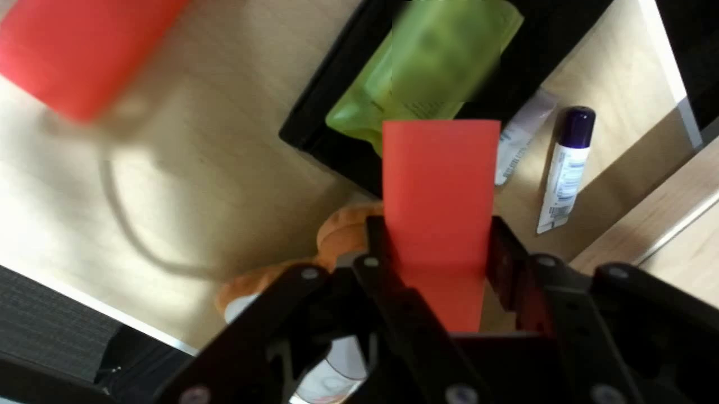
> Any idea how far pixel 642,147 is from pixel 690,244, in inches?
Roughly 3.4 in in a straight line.
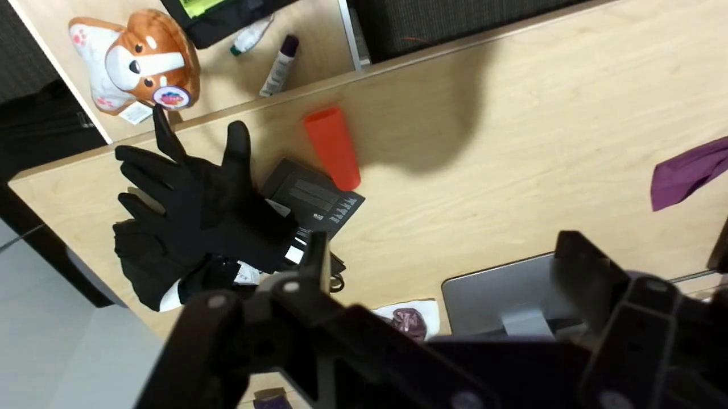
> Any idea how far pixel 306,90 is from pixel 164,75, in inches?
Roughly 5.8 in in a straight line.
